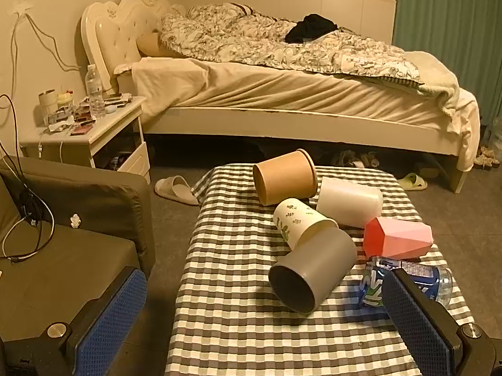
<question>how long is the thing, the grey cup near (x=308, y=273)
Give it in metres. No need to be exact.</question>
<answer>0.12m</answer>
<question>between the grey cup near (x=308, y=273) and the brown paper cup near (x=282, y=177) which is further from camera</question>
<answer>The brown paper cup</answer>
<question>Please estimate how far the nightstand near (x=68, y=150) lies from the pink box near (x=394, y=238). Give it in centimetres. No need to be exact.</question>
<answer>99cm</answer>
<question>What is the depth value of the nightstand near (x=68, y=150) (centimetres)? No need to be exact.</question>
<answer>82cm</answer>
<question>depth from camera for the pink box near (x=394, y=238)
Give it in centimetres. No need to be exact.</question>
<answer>36cm</answer>
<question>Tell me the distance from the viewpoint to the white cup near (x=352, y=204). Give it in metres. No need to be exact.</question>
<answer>0.42m</answer>
